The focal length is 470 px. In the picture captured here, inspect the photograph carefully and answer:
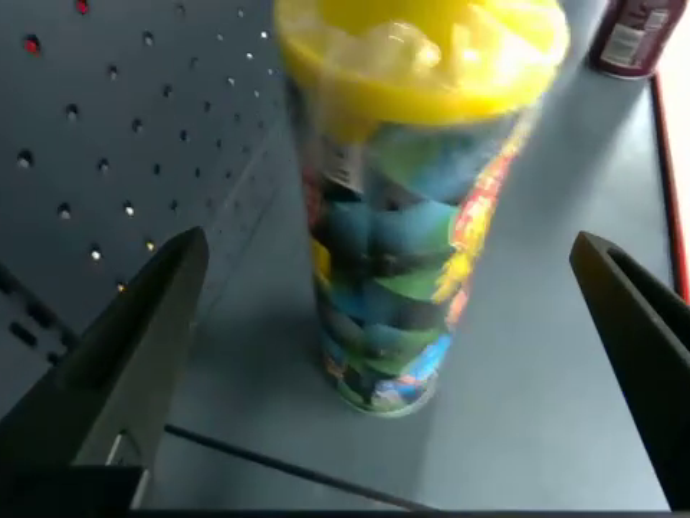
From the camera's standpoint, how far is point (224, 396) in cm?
27.1

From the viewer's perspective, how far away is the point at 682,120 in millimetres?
417

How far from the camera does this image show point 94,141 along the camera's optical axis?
192mm

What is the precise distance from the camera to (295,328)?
296 mm

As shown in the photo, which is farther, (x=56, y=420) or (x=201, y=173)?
(x=201, y=173)

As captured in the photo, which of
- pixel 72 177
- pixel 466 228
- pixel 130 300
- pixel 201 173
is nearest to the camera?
pixel 130 300

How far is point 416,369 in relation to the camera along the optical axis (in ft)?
0.705

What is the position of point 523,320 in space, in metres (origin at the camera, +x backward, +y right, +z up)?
(-0.292, 0.112, -0.039)

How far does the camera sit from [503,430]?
25.2 centimetres

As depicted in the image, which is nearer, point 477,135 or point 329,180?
point 477,135

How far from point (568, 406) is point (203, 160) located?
0.248m

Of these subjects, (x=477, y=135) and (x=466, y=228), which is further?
(x=466, y=228)

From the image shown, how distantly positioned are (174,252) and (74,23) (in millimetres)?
116

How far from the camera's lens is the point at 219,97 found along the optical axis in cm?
27.7

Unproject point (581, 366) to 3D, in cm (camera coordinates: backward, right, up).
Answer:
(-27.2, 13.9, -6.3)

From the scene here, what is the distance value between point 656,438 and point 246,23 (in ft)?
0.966

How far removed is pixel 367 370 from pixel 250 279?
0.438ft

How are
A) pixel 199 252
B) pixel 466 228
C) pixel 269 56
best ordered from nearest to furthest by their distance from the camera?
pixel 199 252, pixel 466 228, pixel 269 56

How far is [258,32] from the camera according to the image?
30.8 centimetres

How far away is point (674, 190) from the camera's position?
0.351 meters

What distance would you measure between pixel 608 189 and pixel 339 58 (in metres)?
0.328

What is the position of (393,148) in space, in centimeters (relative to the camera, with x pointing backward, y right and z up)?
(-11.1, 1.1, 2.6)

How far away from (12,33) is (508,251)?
0.287 m
